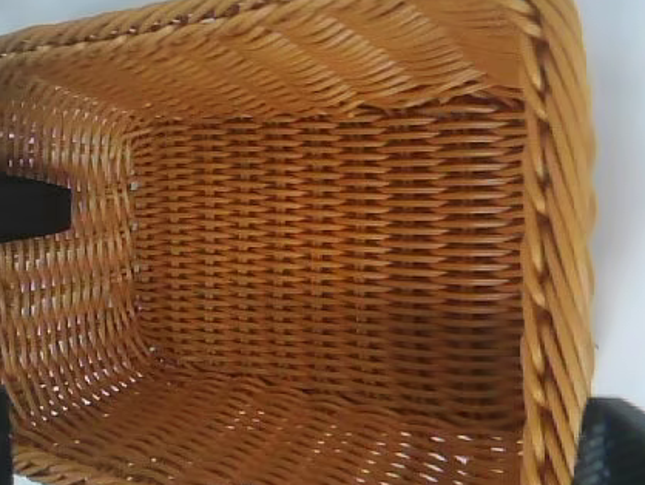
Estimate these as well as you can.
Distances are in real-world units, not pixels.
Kindly provide the distance between the spot at pixel (x=156, y=335) and the spot at pixel (x=509, y=400). No need to be exact.

187mm

which of the spot at pixel (x=509, y=400) and the spot at pixel (x=172, y=373) does the camera see from farther away

the spot at pixel (x=172, y=373)

Find the distance between the spot at pixel (x=543, y=94) and the camera. No need to be exact.

190mm

How far is the spot at pixel (x=543, y=150) from me, looking through this camera? No need to be exact.

191mm

How far away from the viewer does the spot at pixel (x=556, y=451) sit? No need to be exact.

196mm

